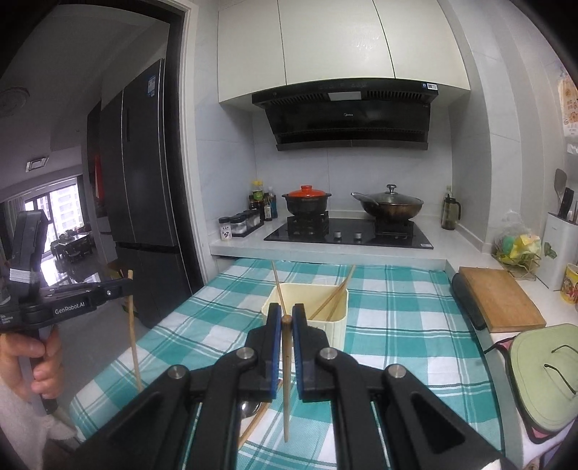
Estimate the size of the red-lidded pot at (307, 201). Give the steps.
Real size ≈ 20.1 cm
Edges: (286, 200), (327, 200)
Apparent size = 327 − 286 = 41 px
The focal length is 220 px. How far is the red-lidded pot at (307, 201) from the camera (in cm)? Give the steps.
Distance from the camera = focal length × real size / apparent size = 220 × 20.1 / 41 = 107.9 cm
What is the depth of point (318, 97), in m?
0.880
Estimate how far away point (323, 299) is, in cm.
48.8
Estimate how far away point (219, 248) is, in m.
1.005
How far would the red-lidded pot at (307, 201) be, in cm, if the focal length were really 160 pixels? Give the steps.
Distance from the camera = focal length × real size / apparent size = 160 × 20.1 / 41 = 78.4 cm
